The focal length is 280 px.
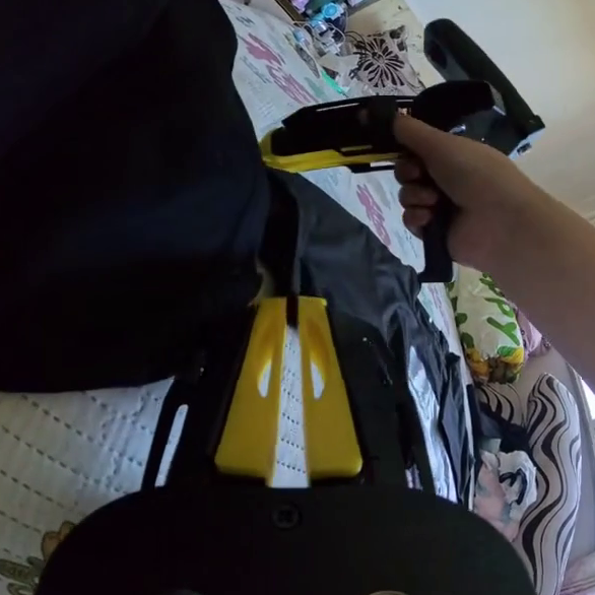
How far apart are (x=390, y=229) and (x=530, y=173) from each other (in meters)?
2.061

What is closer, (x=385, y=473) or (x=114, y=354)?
(x=385, y=473)

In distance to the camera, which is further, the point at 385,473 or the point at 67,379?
the point at 67,379

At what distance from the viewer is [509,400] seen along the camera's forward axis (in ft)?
3.553

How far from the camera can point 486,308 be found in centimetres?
115.7

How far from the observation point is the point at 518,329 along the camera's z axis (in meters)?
1.147

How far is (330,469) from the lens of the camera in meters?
0.061

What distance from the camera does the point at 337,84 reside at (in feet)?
3.195

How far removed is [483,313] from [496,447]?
60.5 centimetres

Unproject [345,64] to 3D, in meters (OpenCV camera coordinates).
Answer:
(0.221, -1.044, 1.018)

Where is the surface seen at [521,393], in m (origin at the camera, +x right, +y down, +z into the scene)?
(1.155, 0.498, 1.158)

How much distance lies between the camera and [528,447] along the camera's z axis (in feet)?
2.556

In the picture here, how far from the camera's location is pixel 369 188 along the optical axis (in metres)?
0.629

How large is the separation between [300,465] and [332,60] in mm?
1423

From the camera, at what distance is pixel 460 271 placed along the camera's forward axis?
1.283 metres

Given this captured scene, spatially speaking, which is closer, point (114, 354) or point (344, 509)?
point (344, 509)

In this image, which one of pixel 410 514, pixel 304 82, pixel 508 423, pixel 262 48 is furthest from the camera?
pixel 508 423

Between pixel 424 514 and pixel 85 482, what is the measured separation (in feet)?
0.420

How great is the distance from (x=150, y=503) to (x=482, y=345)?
1.330 metres

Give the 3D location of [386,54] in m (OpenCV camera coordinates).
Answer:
(0.501, -1.348, 1.196)

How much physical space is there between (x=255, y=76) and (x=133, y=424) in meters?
0.484

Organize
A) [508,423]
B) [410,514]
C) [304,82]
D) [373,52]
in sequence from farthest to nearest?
[373,52], [508,423], [304,82], [410,514]

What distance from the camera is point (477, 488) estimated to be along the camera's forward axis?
2.094ft
